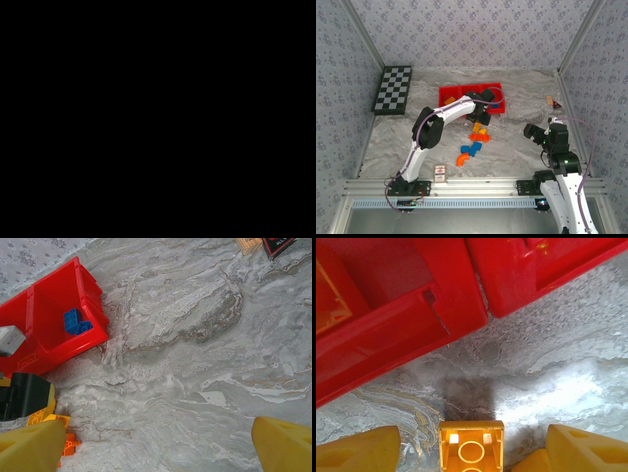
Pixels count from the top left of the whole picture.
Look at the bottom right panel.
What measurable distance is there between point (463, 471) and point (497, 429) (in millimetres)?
29

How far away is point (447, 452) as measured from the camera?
110 mm

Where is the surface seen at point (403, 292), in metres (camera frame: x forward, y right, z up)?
(0.100, -0.033, 0.030)

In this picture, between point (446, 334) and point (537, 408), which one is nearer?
point (446, 334)

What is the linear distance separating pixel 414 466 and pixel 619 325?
5.76 inches

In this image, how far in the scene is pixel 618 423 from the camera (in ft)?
0.414

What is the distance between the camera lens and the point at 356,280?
0.315ft

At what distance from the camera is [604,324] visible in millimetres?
111

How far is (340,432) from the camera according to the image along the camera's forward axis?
0.123 meters

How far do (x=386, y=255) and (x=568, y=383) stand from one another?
116 mm

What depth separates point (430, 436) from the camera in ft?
0.410

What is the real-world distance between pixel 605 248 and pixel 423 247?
0.059 metres

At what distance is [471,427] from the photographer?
0.100m

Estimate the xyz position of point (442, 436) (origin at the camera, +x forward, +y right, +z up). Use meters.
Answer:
(0.102, -0.014, -0.040)

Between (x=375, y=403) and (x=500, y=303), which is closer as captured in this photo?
(x=500, y=303)

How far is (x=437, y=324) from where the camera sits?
0.070 meters

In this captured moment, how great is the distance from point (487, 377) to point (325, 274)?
8.6 centimetres

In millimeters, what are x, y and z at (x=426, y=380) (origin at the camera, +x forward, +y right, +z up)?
(116, -25, -14)

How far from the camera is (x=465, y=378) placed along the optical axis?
0.116 metres

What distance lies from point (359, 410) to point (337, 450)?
0.178ft

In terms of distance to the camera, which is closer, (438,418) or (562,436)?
(562,436)
